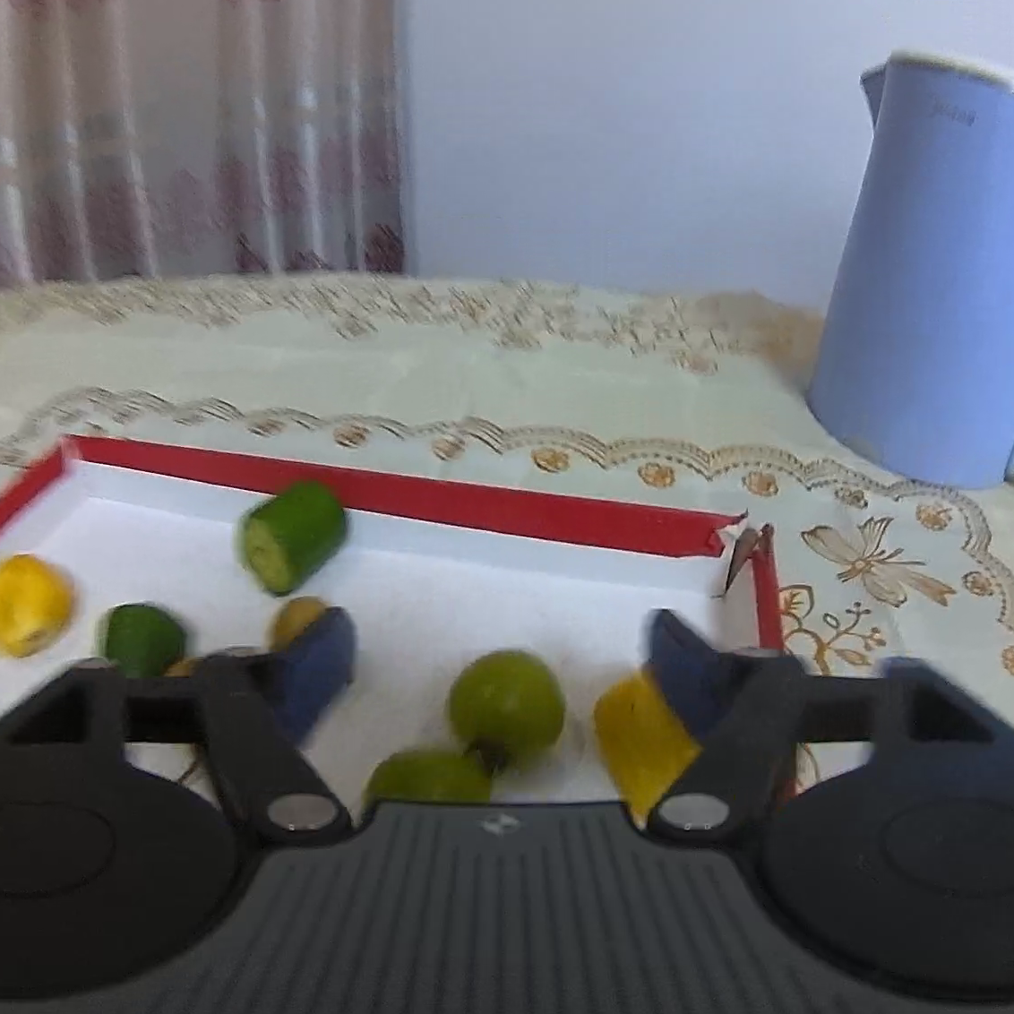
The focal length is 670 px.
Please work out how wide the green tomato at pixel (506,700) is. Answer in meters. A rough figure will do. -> Close to 0.03 metres.
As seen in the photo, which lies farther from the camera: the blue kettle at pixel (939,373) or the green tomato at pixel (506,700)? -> The blue kettle is farther.
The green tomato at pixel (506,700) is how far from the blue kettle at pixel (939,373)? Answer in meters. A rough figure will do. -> Looks like 0.28 metres.
